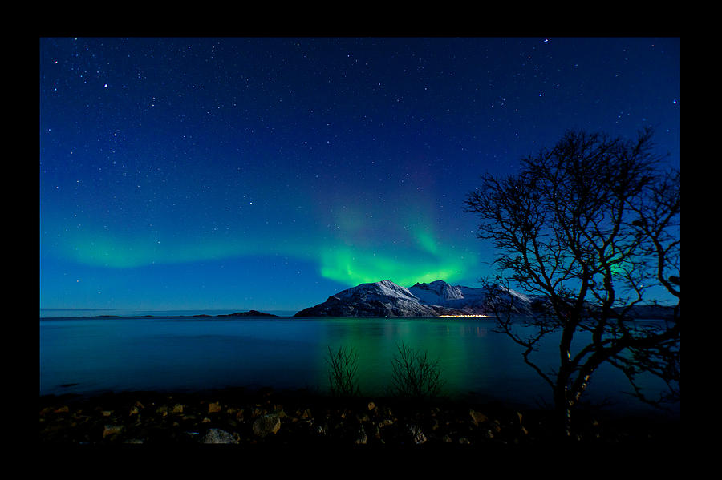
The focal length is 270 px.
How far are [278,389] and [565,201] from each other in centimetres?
1494

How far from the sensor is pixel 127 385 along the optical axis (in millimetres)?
15531

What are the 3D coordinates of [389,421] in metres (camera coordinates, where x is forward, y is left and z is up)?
(6.84, -0.72, -4.61)

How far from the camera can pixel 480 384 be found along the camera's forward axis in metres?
15.5

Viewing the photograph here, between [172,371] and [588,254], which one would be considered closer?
[588,254]

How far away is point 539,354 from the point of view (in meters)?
29.8

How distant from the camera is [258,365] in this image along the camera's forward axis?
69.9 ft

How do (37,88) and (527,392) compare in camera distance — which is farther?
(527,392)

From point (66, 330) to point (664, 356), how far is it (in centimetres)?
10414

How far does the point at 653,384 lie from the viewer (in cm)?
1727

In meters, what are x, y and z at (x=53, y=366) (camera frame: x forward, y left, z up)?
(21.42, 24.38, -10.04)

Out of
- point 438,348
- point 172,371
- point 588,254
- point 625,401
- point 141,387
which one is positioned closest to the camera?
point 588,254

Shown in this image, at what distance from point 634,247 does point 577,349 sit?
36707 millimetres

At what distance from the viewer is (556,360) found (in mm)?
25578

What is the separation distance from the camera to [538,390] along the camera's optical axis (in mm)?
14586

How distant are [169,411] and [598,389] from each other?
66.6 feet

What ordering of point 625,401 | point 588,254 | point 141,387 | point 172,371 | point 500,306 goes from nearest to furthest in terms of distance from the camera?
point 588,254 → point 500,306 → point 625,401 → point 141,387 → point 172,371

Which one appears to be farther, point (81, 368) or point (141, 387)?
point (81, 368)

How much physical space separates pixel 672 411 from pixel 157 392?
2294 cm

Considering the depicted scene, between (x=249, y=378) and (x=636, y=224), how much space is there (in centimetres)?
1921

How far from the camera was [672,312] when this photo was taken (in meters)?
3.08

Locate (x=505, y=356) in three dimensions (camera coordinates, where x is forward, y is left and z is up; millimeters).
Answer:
(25109, -13449, -10879)

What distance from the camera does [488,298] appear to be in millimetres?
5082
